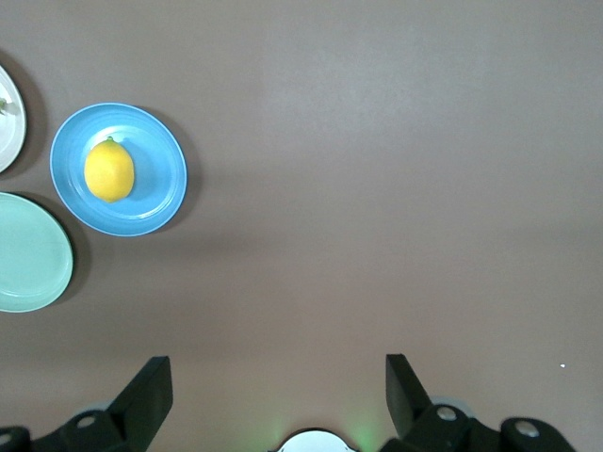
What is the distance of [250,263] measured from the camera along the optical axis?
61.4cm

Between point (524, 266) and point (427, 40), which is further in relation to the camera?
point (524, 266)

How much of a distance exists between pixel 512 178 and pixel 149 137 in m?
0.58

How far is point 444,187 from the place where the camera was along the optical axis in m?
0.59

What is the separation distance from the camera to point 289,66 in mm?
536

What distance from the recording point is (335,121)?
558mm

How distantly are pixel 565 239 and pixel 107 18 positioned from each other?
80.2cm

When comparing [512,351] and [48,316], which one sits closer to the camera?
[48,316]

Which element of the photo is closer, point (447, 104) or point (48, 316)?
point (447, 104)

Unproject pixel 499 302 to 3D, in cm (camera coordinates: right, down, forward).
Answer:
(35.2, 13.5, 65.0)

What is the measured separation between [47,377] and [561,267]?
0.94 metres

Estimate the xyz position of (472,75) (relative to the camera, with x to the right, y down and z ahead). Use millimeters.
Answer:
(255, -230, 547)

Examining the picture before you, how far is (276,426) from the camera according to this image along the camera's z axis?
2.307ft

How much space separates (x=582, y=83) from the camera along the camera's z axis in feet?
1.82

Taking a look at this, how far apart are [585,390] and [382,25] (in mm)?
772

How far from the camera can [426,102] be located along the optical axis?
555mm

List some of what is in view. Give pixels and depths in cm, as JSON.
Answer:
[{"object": "blue plate", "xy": [161, 193], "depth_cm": 56.7}, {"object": "lemon", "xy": [109, 172], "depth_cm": 51.5}]

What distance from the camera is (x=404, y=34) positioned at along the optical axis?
20.81 inches
